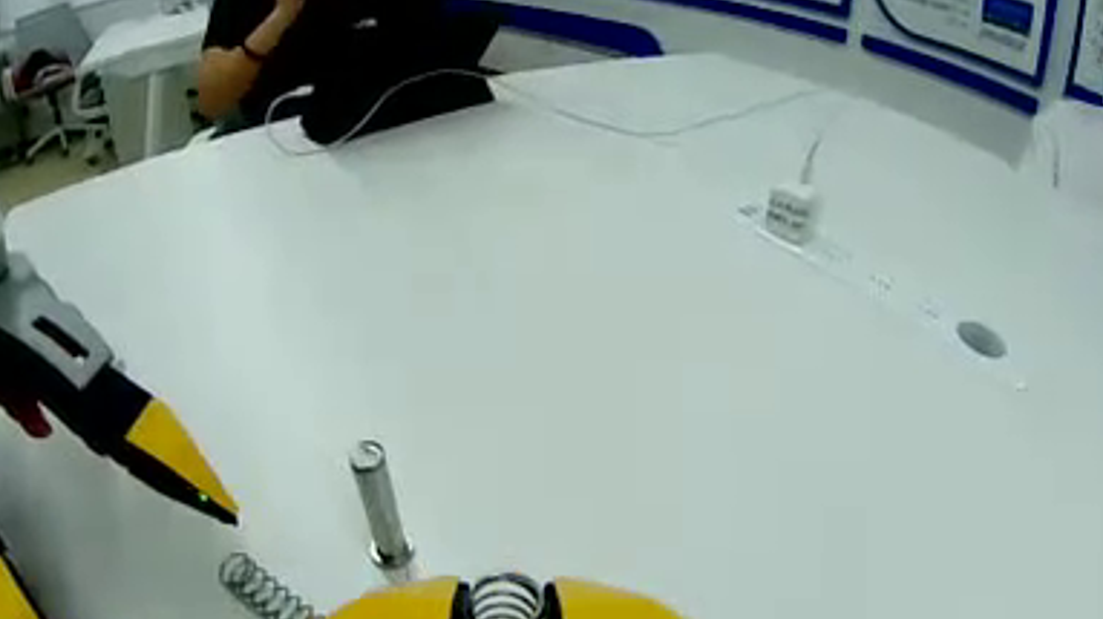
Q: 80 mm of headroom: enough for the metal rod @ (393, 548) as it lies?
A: yes
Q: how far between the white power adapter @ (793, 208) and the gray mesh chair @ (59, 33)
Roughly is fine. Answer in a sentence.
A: The 3D distance between the white power adapter @ (793, 208) and the gray mesh chair @ (59, 33) comes to 4314 mm.
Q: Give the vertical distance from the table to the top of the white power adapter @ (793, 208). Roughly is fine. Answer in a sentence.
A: Measured up from the table, the highest point of the white power adapter @ (793, 208) is at 40 mm.
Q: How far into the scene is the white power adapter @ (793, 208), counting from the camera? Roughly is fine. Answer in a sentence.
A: The estimated depth of the white power adapter @ (793, 208) from the camera is 400 mm.
